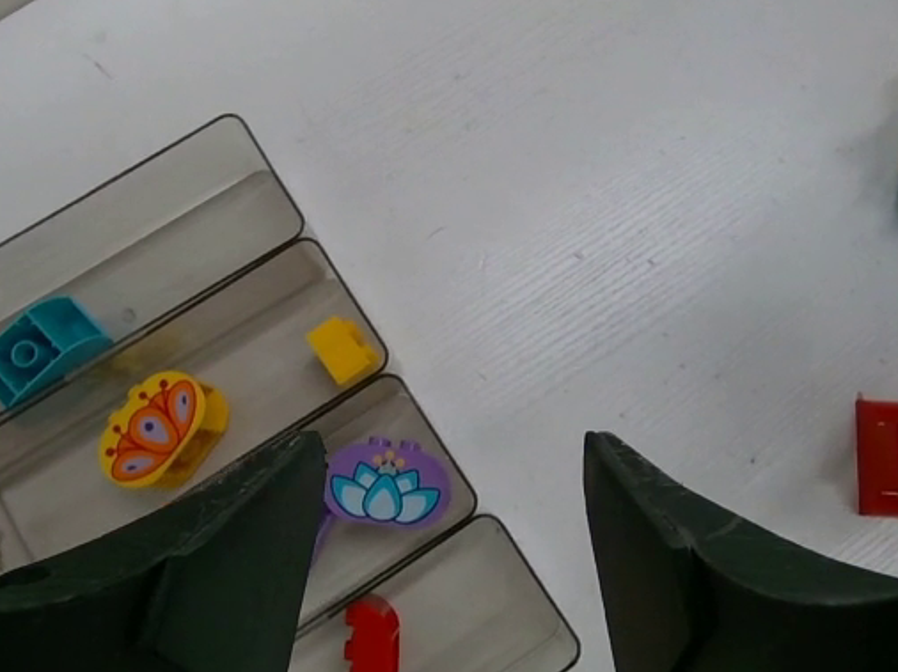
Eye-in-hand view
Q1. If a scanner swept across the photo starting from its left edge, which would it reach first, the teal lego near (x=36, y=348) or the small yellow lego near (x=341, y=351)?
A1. the teal lego

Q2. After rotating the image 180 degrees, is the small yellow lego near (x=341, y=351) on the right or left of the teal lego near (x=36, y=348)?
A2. left

